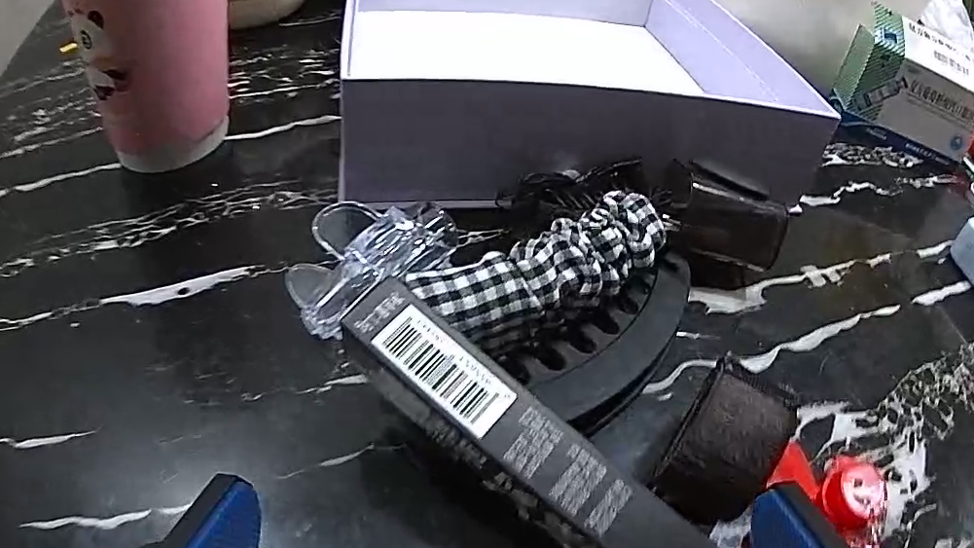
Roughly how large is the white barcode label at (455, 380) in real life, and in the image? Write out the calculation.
Actual size ≈ 3.2 cm
Edge pixels: (389, 324), (499, 417)
Size in the image = sqrt((499 - 389)^2 + (417 - 324)^2) = 144 px
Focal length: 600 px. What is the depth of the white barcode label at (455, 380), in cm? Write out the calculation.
Depth = focal length * actual size / size in the image = 600 * 3.2 / 144 = 13.3 cm
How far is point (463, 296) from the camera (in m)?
0.16
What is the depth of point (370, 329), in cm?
13.2
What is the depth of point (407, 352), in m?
0.13
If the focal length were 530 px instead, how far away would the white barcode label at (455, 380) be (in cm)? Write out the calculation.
Depth = focal length * actual size / size in the image = 530 * 3.2 / 144 = 11.8 cm
